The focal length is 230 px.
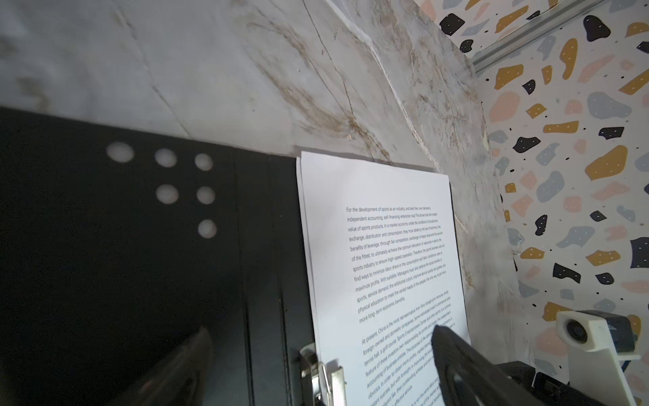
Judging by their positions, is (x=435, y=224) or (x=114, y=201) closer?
(x=114, y=201)

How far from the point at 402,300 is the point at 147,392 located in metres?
0.177

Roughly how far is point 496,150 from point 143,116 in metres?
0.667

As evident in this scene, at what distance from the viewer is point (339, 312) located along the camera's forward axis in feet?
0.474

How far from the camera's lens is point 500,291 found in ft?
1.257

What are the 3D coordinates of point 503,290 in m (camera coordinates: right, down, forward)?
(0.323, 0.125, 0.395)

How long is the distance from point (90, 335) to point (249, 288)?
5.5 cm

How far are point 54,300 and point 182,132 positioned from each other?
0.071 metres

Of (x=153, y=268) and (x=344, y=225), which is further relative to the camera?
(x=344, y=225)

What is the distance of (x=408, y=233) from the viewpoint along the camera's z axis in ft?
0.703

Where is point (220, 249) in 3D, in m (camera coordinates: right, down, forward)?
(-0.045, 0.015, 0.104)

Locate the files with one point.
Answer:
[368,196]

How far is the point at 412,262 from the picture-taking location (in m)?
0.211

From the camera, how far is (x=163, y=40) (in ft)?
0.340

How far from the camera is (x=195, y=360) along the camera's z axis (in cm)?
8.2

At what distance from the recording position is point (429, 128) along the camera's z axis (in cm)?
28.9

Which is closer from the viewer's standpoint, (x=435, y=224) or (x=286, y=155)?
(x=286, y=155)

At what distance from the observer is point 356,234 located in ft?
0.545
